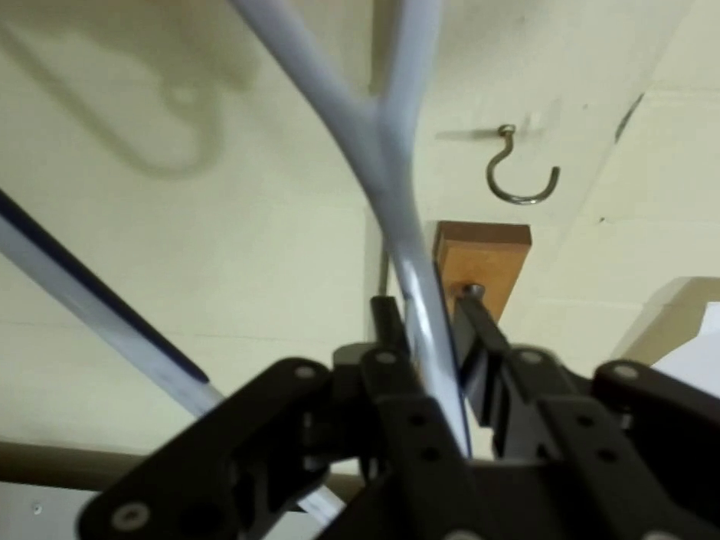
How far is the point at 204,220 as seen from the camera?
0.33 m

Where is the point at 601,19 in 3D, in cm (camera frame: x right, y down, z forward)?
(8.2, -8.5, 19.8)

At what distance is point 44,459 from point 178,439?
0.87 m

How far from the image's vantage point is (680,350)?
1.236 feet

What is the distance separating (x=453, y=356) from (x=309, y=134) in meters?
0.15

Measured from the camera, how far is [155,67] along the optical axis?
24.5 centimetres

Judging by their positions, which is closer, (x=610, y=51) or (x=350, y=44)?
(x=610, y=51)

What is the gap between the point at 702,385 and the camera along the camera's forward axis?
0.45m

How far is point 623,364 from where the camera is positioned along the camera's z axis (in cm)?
12.6

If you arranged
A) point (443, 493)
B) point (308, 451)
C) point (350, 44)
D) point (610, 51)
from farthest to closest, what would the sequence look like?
point (350, 44) > point (610, 51) > point (308, 451) > point (443, 493)

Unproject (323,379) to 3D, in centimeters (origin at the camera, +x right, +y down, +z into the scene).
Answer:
(-0.8, 2.3, 11.7)

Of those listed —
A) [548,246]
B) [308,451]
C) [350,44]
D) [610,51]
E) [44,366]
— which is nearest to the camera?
[308,451]

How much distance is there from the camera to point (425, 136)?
242 mm

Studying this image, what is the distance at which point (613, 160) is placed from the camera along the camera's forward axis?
0.911 feet

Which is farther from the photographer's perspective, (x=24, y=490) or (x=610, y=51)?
(x=24, y=490)

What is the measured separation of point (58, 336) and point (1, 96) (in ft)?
0.90

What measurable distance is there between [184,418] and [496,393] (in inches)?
22.10

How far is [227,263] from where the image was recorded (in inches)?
14.55

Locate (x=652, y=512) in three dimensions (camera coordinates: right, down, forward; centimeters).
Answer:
(3.8, 3.2, 7.6)

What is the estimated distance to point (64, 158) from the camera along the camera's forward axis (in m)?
0.30

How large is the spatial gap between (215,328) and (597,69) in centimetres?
33.3

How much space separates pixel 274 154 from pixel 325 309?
6.05 inches

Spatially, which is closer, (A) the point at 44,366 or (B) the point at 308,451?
(B) the point at 308,451
